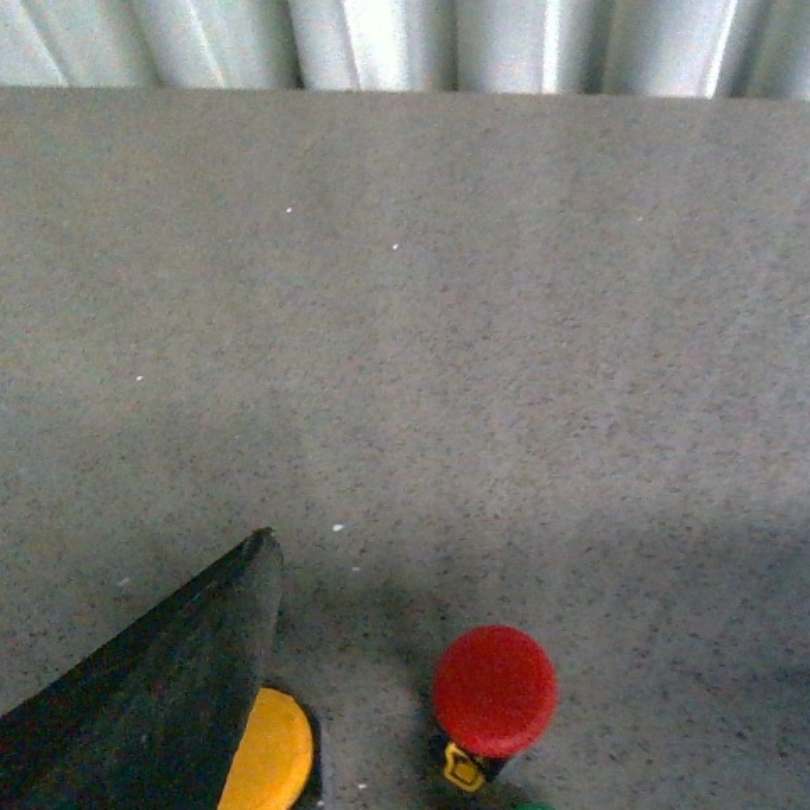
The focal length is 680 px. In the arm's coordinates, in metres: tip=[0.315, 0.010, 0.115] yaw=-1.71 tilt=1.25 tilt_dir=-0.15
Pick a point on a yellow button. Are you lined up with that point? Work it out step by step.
Yellow button: at (272, 751)
Going straight down, the gripper lands at: (494, 763)
Error right in the image ≈ -0.063 m
Error up in the image ≈ 0.003 m
Image right, in the arm's axes = (cos(yaw), sin(yaw)) = (cos(-1.71), sin(-1.71)) = (-0.139, -0.990)
Image up, in the arm's axes = (-sin(yaw), cos(yaw)) = (0.990, -0.139)
Move = error right × image right + error up × image up = -0.063 × (-0.139, -0.990) + 0.003 × (0.990, -0.139) = (0.012, 0.062) m
New position = tip + move = (0.315, 0.010) + (0.012, 0.062) = (0.327, 0.072) m
Distance to move = √(0.012² + 0.062²) = 0.063 m
Lined up (within 0.02 m)? 0.063 ≥ 0.02, so no
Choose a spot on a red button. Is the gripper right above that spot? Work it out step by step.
Red button: at (495, 687)
Going straight down, the gripper lands at: (494, 763)
Error right in the image ≈ -0.001 m
Error up in the image ≈ 0.020 m
Image right, in the arm's axes = (cos(yaw), sin(yaw)) = (cos(-1.71), sin(-1.71)) = (-0.139, -0.990)
Image up, in the arm's axes = (-sin(yaw), cos(yaw)) = (0.990, -0.139)
Move = error right × image right + error up × image up = -0.001 × (-0.139, -0.990) + 0.020 × (0.990, -0.139) = (0.020, -0.002) m
New position = tip + move = (0.315, 0.010) + (0.020, -0.002) = (0.335, 0.008) m
Distance to move = √(0.020² + (-0.002)²) = 0.02010 m
Lined up (within 0.02 m)? 0.02010 ≥ 0.02, so no
